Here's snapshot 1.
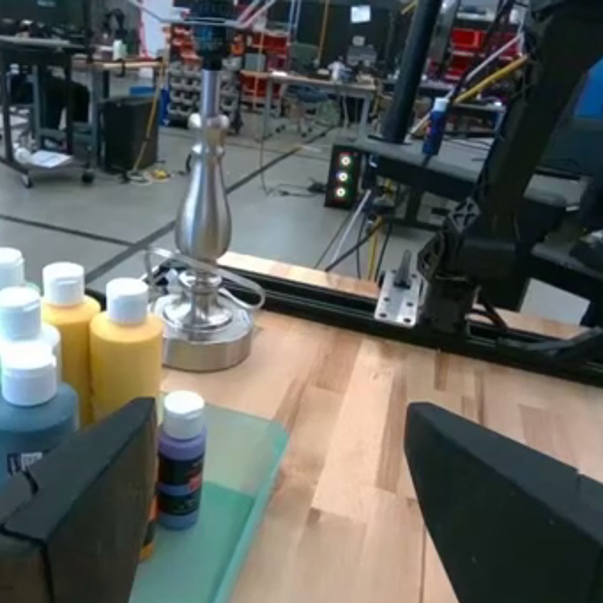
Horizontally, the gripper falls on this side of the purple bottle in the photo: right
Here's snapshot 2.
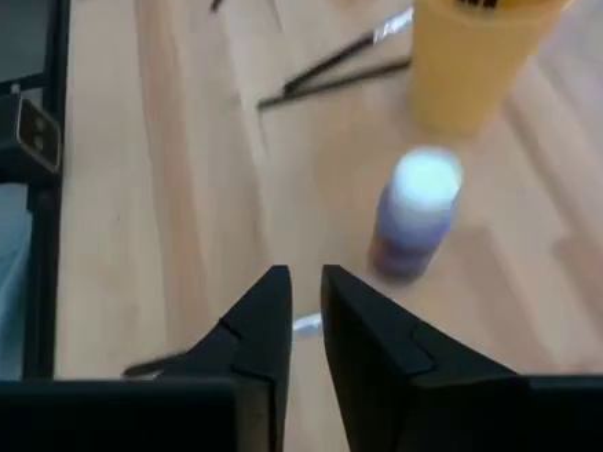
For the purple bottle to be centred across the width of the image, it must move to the left.
